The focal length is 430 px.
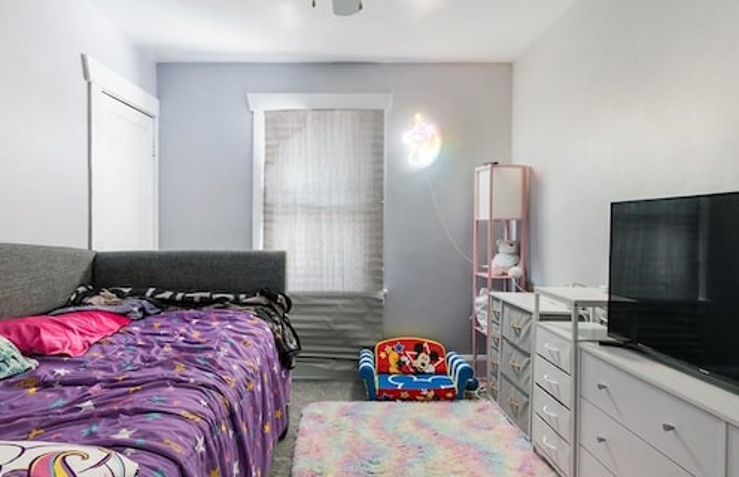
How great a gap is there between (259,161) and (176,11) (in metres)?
1.21

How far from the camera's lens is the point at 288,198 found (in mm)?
3511

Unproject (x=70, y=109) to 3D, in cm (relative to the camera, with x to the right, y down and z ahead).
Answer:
(-169, -73, 237)

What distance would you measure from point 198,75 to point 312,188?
1306 mm

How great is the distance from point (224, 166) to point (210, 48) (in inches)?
34.8

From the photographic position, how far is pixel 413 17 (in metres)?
2.73

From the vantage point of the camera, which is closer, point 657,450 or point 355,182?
point 657,450

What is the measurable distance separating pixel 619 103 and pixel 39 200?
293cm

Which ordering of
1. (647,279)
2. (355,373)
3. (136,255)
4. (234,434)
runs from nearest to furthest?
(234,434) < (647,279) < (136,255) < (355,373)

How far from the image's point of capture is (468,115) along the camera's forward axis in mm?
3560

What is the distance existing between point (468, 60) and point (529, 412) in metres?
2.62

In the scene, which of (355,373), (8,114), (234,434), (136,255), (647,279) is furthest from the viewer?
(355,373)

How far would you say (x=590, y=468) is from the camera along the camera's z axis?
1700 millimetres

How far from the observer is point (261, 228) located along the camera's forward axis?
11.5ft

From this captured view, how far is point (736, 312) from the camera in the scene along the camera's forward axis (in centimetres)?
125

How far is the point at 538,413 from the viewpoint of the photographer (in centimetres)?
212

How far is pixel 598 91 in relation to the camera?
2351 mm

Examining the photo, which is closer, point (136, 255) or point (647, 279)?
point (647, 279)

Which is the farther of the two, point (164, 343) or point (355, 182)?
point (355, 182)

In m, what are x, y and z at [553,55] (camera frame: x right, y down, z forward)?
(1.18, -1.18, 2.86)

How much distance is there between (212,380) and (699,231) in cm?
157

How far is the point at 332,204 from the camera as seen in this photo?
11.5ft

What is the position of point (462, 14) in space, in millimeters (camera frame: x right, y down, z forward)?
(566, -1380, 2701)
